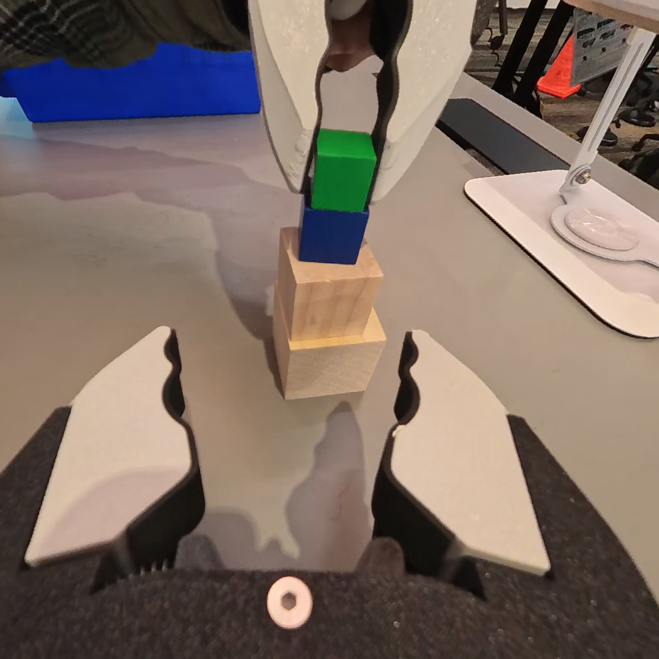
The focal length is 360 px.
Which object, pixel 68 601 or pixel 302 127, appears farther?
pixel 302 127

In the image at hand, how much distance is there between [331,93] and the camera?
552 mm

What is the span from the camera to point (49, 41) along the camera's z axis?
0.21m

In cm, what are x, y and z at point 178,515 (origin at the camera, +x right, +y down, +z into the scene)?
(-2.9, 3.6, 6.4)

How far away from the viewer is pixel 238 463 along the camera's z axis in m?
0.18

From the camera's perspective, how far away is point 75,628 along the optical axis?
4.0 cm

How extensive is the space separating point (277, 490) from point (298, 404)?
0.05 metres

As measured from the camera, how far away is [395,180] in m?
0.14

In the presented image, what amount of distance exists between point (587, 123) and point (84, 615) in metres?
3.71

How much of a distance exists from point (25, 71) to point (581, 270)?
1.834 ft

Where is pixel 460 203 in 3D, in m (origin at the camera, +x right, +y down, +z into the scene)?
(0.128, -0.123, 0.389)

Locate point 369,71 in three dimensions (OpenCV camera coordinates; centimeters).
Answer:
(6.0, -42.0, 63.6)

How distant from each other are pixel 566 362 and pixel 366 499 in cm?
17.7

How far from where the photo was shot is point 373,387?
0.23m

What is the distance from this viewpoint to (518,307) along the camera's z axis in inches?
11.66

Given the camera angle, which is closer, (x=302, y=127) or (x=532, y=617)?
(x=532, y=617)

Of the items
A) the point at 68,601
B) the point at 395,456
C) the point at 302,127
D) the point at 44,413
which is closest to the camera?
the point at 68,601

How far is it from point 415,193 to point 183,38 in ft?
0.80

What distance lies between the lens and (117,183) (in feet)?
1.09

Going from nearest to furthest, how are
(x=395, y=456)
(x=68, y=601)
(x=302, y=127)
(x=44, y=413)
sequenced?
(x=68, y=601)
(x=395, y=456)
(x=302, y=127)
(x=44, y=413)

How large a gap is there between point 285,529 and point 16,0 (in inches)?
12.34

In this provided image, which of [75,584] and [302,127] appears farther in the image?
[302,127]

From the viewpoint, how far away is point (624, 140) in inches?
107.97
